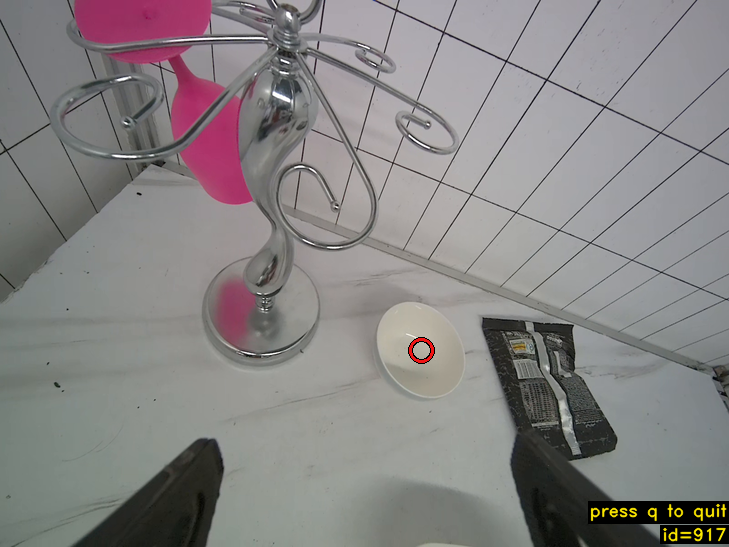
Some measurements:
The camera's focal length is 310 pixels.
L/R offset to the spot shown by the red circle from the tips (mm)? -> right 87 millimeters
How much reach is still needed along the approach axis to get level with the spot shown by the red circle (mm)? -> 273 millimeters
